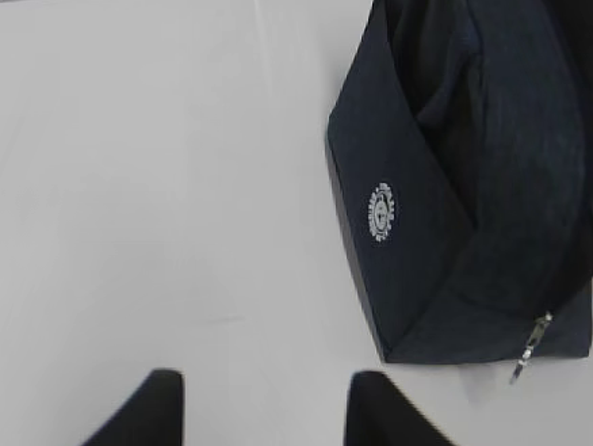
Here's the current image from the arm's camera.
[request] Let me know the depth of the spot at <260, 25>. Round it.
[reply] Approx. 64 cm.
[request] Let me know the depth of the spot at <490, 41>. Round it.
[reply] Approx. 29 cm.
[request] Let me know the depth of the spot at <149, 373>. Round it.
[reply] Approx. 40 cm.
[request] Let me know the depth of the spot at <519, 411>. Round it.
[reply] Approx. 38 cm.
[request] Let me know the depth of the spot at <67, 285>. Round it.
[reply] Approx. 44 cm.
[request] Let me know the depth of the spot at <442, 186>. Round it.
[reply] Approx. 32 cm.
